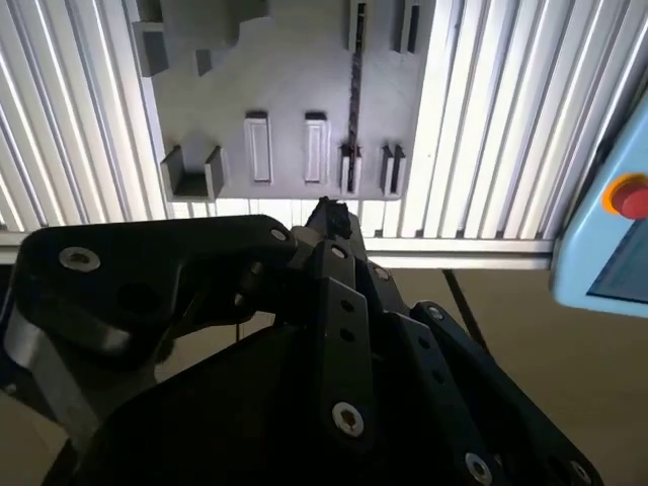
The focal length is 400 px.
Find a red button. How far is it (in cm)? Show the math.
Position in the image: (631, 196)
Edges: (629, 180), (629, 218)
Size in the image = 218 - 180 = 38 px
Real size ≈ 3.0 cm
Depth = focal length * real size / size in the image = 400 * 3.0 / 38 = 31.6 cm
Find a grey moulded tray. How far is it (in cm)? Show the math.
Position in the image: (253, 90)
Edges: (155, 101), (418, 101)
Size in the image = 418 - 155 = 263 px
Real size ≈ 20.7 cm
Depth = focal length * real size / size in the image = 400 * 20.7 / 263 = 31.5 cm
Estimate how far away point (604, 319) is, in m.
1.396
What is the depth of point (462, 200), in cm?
37.2
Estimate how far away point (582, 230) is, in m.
0.350
